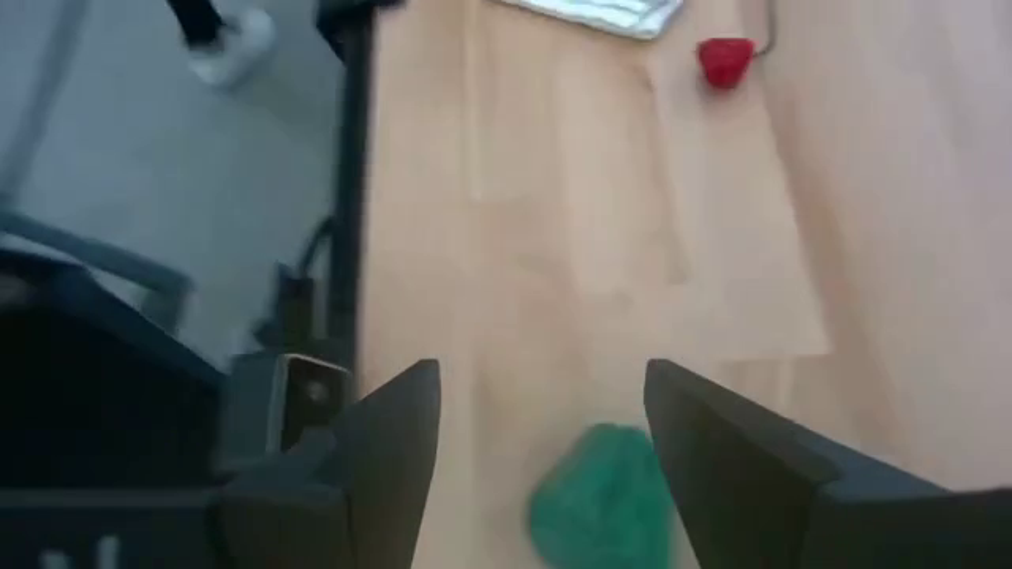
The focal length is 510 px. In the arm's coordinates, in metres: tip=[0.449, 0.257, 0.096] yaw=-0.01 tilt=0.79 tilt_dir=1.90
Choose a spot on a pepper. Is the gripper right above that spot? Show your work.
Pepper: at (601, 498)
Where the gripper would land: (602, 420)
Gap right in the picture: about 0.001 m
Gap up in the picture: about -0.025 m
Picture right, in the arm's axes = (cos(yaw), sin(yaw)) = (cos(-0.01), sin(-0.01)) = (1.000, -0.010)
Picture up, in the arm's axes = (-sin(yaw), cos(yaw)) = (0.010, 1.000)
Move = gap right * picture right + gap up * picture up = 0.001 * (1.000, -0.010) + (-0.025) * (0.010, 1.000) = (0.001, -0.025) m
Goal = tip + move = (0.449, 0.257) + (0.001, -0.025) = (0.450, 0.232) m
Distance to move = sqrt(0.001^2 + (-0.025)^2) = 0.025 m
Lined up (within 0.02 m)? 0.025 >= 0.02, so no
